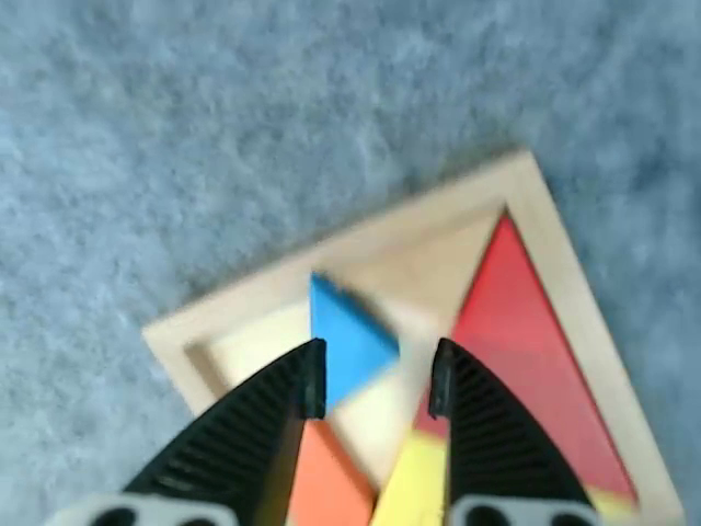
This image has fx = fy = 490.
(1) Tell me the distance from the viewpoint to the light-blue triangle near (345, 330). Give it in cm. Return JSON.
Solution: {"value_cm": 13.6}
(2) What distance separates pixel (481, 290) from the camera? Give it in cm. Return JSON.
Solution: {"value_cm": 12.9}
(3) Tell me the distance between the camera and pixel (604, 258). Give it in cm. Return JSON.
Solution: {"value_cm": 13.2}
(4) How far away does the tray near (362, 235) sit from the point where this was shot? Give it in cm. Return JSON.
Solution: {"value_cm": 13.1}
(5) What's the camera's distance to pixel (520, 212)? Give it in cm. Return JSON.
Solution: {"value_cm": 12.3}
